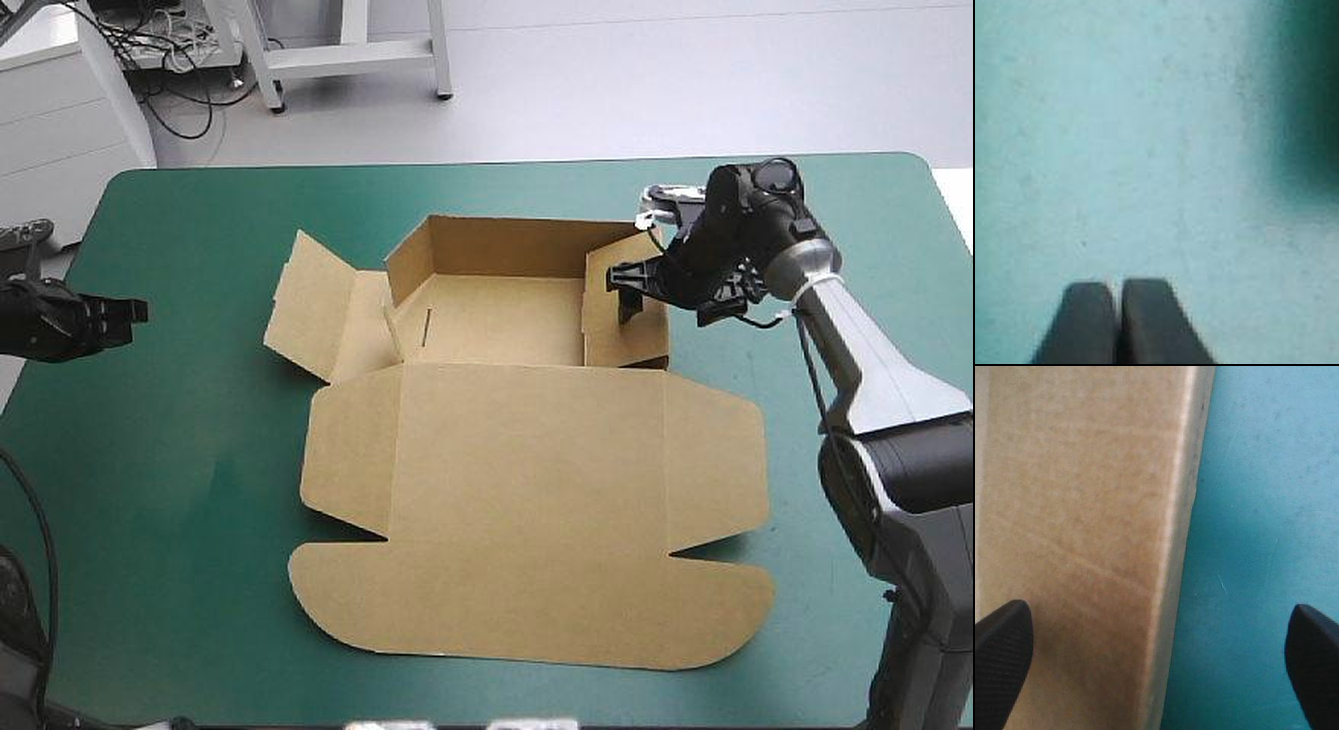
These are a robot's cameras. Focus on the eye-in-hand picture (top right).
distance camera to pixel <1057, 242>	10.9 in
pixel <1288, 238> distance to camera	11.7 in
distance camera to pixel <1064, 8>	11.2 in
pixel <1064, 8> / pixel <981, 114> distance	1.7 in
Euclidean distance pixel <1239, 256> to pixel <1288, 238>	0.7 in
viewer distance to pixel <1297, 225>	11.8 in
